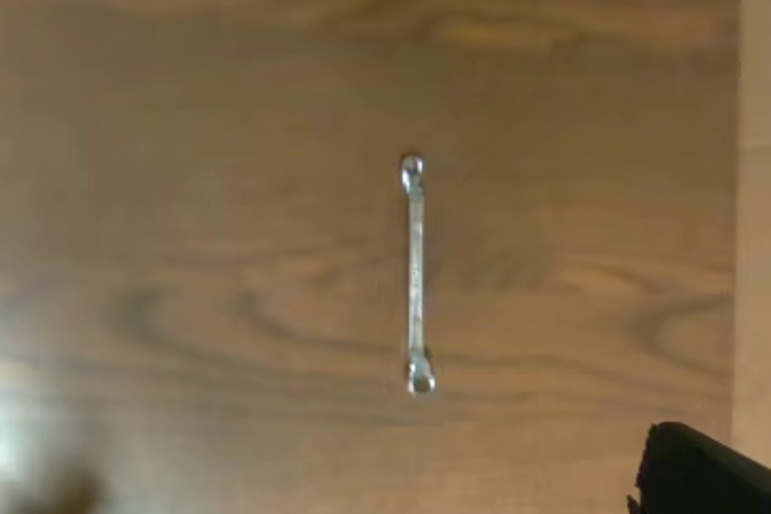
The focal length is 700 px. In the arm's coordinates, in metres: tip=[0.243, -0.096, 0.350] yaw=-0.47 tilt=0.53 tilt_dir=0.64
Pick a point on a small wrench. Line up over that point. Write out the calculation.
Small wrench: at (414, 165)
Spot straight below the gripper: (160, 302)
Gap right in the picture ≈ 0.174 m
Gap up in the picture ≈ 0.094 m
Picture right, in the arm's axes = (cos(yaw), sin(yaw)) = (cos(-0.47), sin(-0.47)) = (0.892, -0.453)
Picture up, in the arm's axes = (-sin(yaw), cos(yaw)) = (0.453, 0.892)
Move = gap right × picture right + gap up × picture up = 0.174 × (0.892, -0.453) + 0.094 × (0.453, 0.892) = (0.198, 0.005) m
Goal = tip + move = (0.243, -0.096) + (0.198, 0.005) = (0.441, -0.091) m
Length of the move = √(0.198² + 0.005²) = 0.198 m
Lined up already (within 0.02 m)? 0.198 ≥ 0.02, so no
